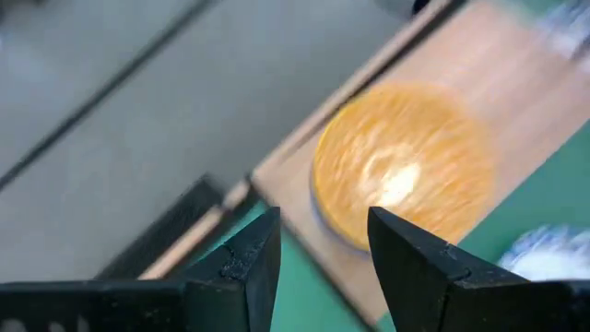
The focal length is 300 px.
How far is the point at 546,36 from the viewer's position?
363 millimetres

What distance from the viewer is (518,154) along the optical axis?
329 millimetres

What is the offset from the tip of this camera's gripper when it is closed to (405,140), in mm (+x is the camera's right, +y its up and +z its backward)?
(89, 45, -166)

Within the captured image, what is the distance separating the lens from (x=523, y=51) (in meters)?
0.362

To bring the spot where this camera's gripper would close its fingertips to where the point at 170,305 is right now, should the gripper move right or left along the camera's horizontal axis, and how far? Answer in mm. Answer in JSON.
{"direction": "left", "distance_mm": 25}

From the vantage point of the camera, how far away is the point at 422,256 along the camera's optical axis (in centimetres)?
6.8

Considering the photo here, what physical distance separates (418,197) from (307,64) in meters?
1.383

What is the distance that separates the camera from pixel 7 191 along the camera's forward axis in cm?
154.6

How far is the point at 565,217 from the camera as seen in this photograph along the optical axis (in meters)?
0.443

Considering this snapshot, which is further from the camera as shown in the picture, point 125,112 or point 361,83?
point 125,112

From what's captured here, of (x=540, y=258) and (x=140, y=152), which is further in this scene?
(x=140, y=152)

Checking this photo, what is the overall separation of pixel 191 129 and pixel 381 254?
5.057 ft

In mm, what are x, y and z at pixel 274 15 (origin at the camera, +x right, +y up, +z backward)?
(-131, 857, -1656)

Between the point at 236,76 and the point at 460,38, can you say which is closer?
the point at 460,38

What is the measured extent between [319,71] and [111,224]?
1268 millimetres

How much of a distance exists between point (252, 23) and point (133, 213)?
1.182 metres

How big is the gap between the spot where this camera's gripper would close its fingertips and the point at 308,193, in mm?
235

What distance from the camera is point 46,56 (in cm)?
177.6

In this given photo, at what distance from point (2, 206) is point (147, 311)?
6.966ft

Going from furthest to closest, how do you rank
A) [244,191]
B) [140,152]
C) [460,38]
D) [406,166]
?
[140,152] > [244,191] > [460,38] > [406,166]

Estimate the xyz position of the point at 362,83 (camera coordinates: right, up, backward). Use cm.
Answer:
(11.4, 15.0, -52.3)

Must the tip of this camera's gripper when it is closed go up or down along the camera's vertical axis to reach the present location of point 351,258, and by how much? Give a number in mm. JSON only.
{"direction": "down", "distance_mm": 77}

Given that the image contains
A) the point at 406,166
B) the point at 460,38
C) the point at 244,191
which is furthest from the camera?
the point at 244,191

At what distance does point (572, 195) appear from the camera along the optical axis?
0.450m

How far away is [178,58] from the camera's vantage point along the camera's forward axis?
1.651 meters

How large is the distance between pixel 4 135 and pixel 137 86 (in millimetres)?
803

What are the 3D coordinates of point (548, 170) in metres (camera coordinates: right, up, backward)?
(0.395, -0.002, -0.465)
